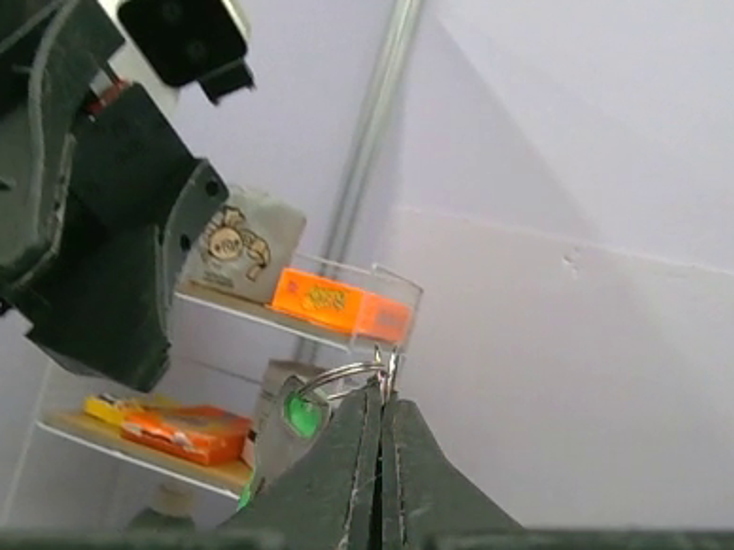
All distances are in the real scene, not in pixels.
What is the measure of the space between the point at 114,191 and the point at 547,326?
0.66 metres

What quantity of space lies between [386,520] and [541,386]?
0.80m

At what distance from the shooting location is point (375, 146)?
3.577 ft

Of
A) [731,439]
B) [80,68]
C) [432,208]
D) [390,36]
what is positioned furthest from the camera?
[390,36]

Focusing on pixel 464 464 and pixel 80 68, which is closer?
pixel 80 68

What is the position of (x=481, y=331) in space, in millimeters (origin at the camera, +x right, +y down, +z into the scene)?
(143, 72, 919)

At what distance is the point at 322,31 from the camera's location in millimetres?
1000

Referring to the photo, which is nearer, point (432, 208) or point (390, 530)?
point (390, 530)

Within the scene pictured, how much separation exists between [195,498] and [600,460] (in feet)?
1.50

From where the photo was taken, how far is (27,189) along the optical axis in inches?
8.46

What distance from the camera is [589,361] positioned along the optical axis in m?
0.82

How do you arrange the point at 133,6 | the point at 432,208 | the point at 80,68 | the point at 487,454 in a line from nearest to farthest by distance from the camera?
the point at 80,68 < the point at 133,6 < the point at 487,454 < the point at 432,208

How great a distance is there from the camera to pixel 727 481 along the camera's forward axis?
0.71m

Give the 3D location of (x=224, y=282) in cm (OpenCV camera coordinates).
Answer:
(-14.8, 0.9, 77.8)

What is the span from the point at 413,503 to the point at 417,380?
34.85 inches

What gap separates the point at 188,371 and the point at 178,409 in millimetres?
96

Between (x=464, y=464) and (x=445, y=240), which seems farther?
(x=445, y=240)

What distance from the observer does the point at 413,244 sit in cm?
101.7

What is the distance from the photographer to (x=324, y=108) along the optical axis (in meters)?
1.03

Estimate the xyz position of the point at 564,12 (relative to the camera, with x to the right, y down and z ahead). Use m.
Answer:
(0.249, -0.329, 0.942)

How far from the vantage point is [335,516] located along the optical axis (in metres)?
0.08

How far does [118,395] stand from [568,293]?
527 millimetres

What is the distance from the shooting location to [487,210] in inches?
37.54
